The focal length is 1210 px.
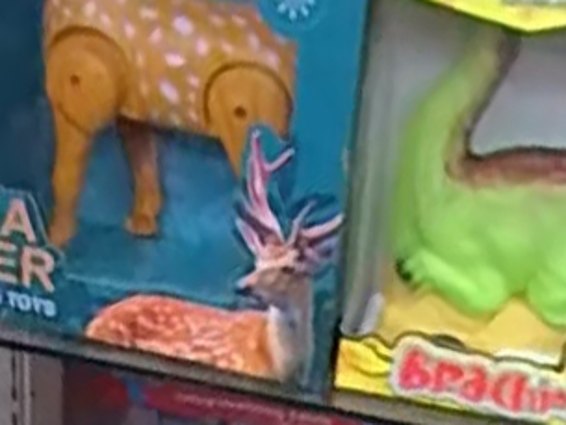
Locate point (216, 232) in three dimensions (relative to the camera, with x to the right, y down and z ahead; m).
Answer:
(-0.036, 0.011, 0.646)

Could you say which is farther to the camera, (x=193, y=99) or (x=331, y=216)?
(x=193, y=99)

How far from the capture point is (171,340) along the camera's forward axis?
0.553 meters

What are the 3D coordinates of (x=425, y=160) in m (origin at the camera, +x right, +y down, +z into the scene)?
(0.063, -0.023, 0.536)

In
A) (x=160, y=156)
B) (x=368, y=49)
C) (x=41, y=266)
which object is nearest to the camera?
(x=368, y=49)

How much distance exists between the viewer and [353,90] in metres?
0.513

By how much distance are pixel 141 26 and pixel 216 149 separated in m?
0.069

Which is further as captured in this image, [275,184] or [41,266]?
[41,266]

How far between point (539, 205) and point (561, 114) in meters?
0.044

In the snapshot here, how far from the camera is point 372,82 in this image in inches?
20.73

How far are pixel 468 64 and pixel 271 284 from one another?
12.7 centimetres

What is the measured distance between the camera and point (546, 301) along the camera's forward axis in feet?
1.728

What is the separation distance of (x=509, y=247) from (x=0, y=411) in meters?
0.508

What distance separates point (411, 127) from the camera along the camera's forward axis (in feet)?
1.781

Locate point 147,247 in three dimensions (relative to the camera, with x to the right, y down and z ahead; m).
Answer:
(-0.073, 0.019, 0.652)

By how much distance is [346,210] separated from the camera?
525 mm

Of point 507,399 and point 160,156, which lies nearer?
point 507,399

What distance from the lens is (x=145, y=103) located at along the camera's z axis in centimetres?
56.2

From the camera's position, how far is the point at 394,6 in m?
0.503

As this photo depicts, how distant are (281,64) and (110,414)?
64.1 cm

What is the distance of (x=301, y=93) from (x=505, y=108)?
3.63 inches

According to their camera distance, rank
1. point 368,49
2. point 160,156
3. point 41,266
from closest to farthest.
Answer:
point 368,49
point 41,266
point 160,156

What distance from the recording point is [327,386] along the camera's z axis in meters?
0.546
